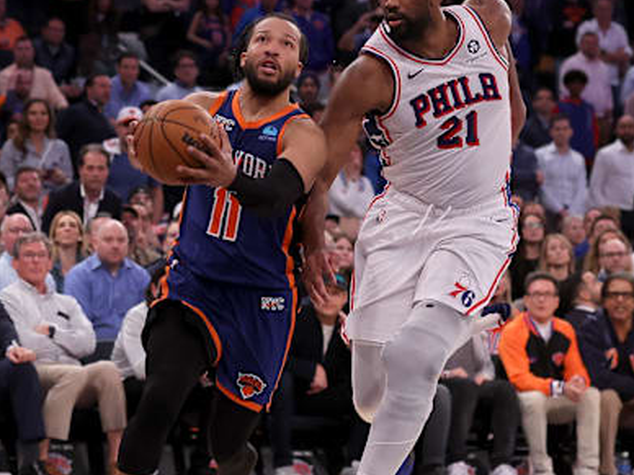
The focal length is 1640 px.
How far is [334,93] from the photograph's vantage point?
606 cm

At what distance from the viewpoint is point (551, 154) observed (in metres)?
16.5

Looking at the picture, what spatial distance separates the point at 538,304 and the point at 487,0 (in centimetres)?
596

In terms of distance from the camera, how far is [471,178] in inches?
243

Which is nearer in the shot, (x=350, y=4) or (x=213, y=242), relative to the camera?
(x=213, y=242)

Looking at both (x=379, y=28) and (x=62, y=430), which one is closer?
(x=379, y=28)

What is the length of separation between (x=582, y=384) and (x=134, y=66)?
5810mm

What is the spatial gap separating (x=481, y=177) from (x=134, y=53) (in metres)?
11.5

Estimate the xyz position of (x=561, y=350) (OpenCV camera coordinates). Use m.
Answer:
(1.82, 0.84, 12.26)

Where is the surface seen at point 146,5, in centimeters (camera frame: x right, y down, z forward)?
(-184, -250, 1759)

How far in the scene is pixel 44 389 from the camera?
10.9 m

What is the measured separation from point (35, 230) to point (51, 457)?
2035mm

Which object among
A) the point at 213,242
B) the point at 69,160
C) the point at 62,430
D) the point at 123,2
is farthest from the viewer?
the point at 123,2

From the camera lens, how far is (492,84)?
20.4ft

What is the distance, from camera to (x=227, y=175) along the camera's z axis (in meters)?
5.24

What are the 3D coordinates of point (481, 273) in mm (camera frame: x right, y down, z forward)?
(604, 132, 6048)

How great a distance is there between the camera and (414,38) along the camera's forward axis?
6.14 metres

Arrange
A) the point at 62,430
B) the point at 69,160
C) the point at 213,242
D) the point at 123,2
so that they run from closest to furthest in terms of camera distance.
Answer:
1. the point at 213,242
2. the point at 62,430
3. the point at 69,160
4. the point at 123,2

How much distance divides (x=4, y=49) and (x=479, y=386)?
6.56 meters

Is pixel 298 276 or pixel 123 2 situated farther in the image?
pixel 123 2

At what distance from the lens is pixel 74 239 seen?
12158 mm

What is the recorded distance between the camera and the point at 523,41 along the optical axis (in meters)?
18.9

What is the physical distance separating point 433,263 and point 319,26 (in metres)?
11.6
